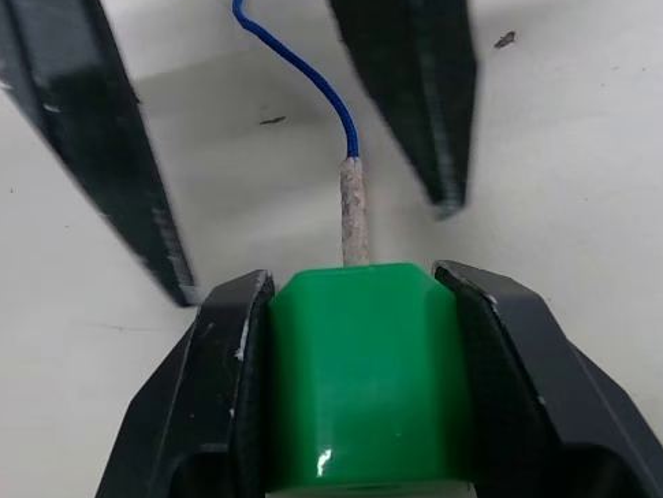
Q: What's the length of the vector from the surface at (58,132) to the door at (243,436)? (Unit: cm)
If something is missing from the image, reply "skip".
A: skip
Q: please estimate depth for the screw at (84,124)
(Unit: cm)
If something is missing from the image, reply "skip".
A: skip
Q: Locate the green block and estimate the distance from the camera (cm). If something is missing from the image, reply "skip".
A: (365,378), 7.1 cm
